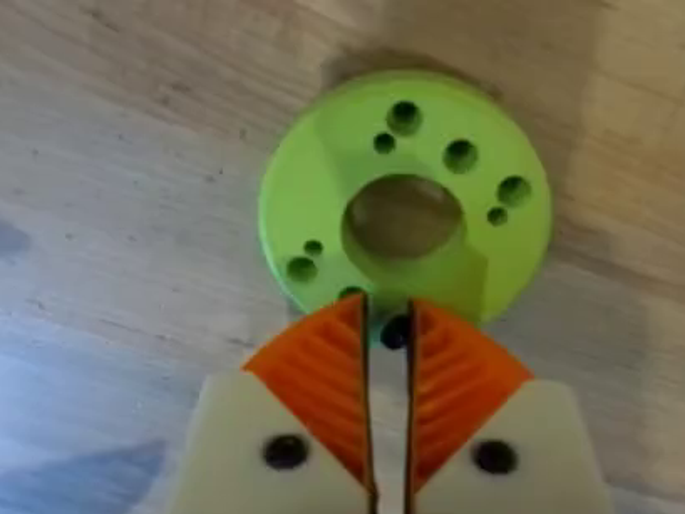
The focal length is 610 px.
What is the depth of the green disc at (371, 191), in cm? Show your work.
Actual size ≈ 9.4 cm
Edge pixels: (264, 184), (550, 204)
Size in the image = √((550 − 264)² + (204 − 184)²) = 287 px
Distance = focal length × actual size ÷ size in the image = 610 × 9.4 ÷ 287 = 20.0 cm
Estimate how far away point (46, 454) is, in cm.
26.5
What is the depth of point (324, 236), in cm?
20.5
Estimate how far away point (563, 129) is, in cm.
18.9
